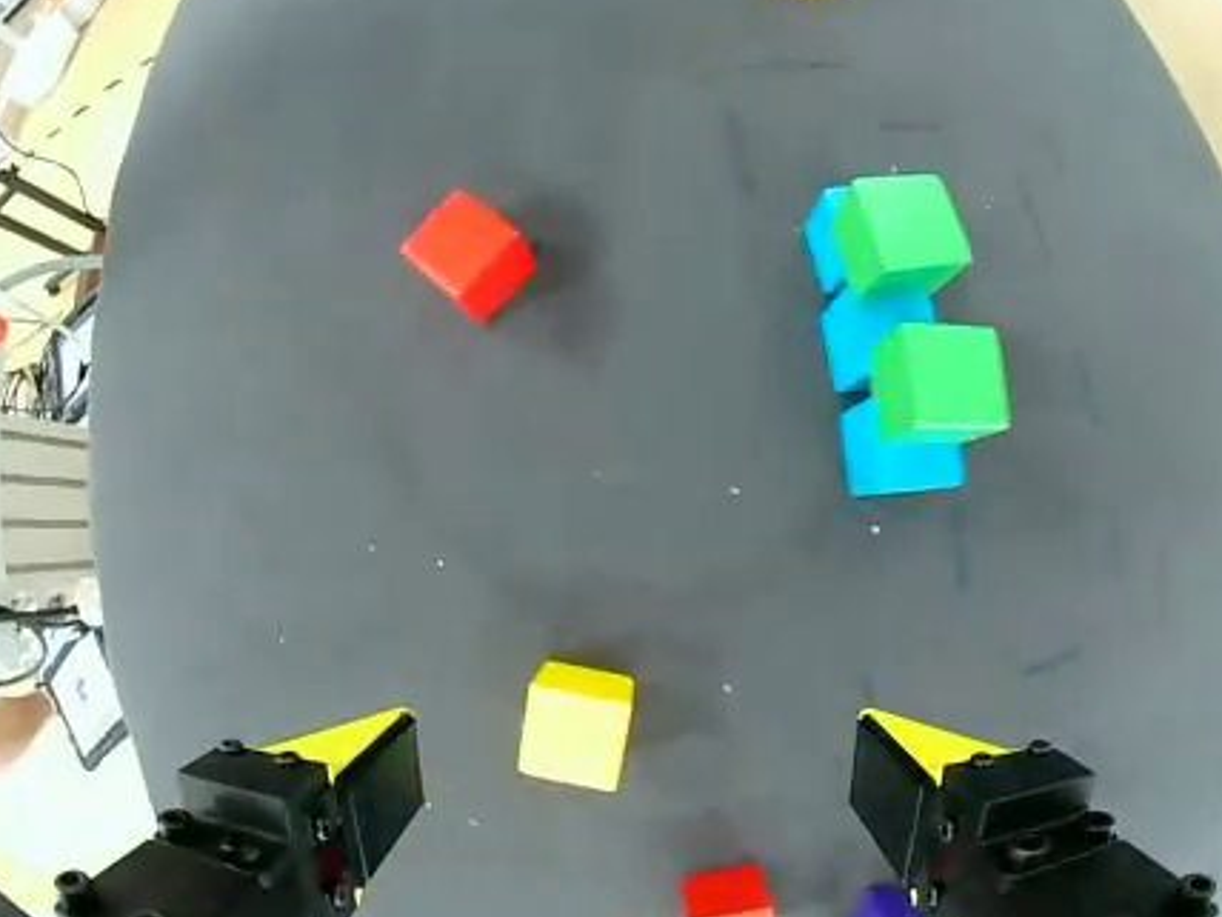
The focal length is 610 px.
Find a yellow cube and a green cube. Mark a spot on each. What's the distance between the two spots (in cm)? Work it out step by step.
Yellow cube: at (578, 707), depth ≈ 16.9 cm
Green cube: at (940, 378), depth ≈ 14.5 cm
Difference across the image ≈ 13.4 cm
Depth difference = 16.9 − 14.5 = 2.4 cm
Straight-line distance = √(difference across the image² + depth difference²) = √(13.4² + 2.4²) = 13.6 cm
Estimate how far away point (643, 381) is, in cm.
20.3
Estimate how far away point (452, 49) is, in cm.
20.6
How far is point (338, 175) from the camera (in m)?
0.20
